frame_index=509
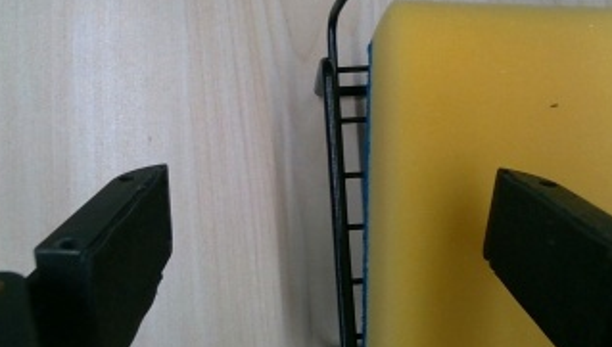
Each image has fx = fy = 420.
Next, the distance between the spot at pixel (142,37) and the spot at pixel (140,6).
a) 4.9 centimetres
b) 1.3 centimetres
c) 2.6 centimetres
b
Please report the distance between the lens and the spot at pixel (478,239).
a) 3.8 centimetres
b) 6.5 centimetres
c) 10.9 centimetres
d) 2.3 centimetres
c
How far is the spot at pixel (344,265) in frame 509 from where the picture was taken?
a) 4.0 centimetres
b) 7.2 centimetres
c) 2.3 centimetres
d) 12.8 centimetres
d
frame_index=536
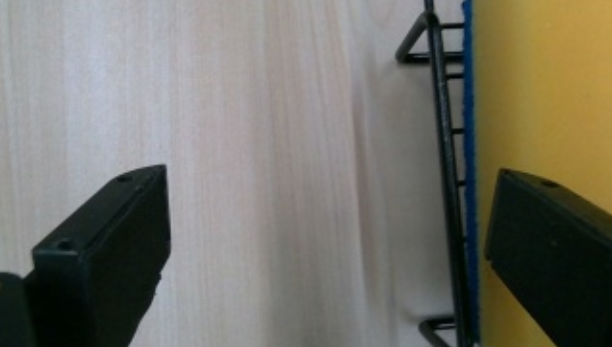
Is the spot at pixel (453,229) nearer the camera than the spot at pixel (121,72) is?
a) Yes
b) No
a
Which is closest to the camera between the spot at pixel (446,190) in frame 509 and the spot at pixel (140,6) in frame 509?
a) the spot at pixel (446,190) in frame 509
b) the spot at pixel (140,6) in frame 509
a
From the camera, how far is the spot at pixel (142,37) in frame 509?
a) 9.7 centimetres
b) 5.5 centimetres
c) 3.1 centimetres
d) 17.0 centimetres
d
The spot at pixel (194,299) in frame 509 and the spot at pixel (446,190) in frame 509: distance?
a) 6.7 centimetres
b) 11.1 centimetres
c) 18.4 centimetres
b
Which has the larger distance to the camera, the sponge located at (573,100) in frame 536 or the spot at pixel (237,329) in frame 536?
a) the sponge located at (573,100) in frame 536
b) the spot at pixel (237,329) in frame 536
b
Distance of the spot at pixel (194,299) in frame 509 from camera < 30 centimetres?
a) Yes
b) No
a
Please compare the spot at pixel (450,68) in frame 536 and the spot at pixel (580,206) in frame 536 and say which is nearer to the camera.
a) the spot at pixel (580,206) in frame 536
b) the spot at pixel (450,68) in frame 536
a
